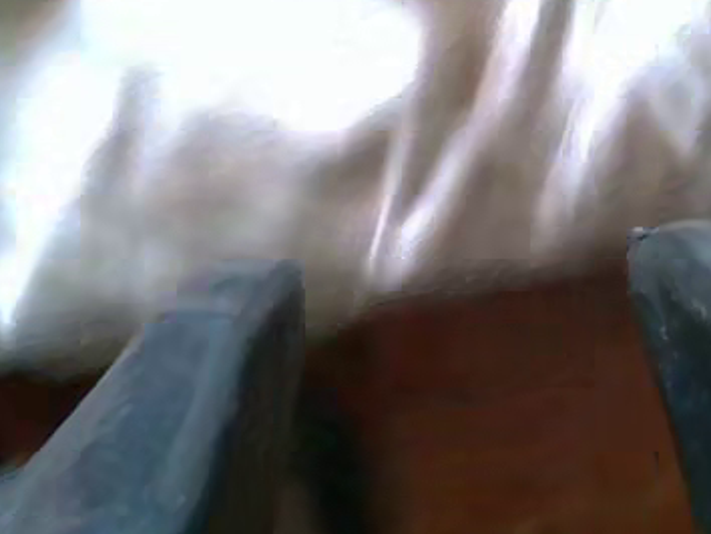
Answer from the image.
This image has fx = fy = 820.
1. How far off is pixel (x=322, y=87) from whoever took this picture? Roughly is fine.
~8 inches.
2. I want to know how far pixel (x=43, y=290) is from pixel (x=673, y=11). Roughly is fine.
~8 inches.
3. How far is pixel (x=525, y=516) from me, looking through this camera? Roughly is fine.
~34 inches.
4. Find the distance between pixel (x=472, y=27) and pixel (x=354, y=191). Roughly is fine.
~2 inches.
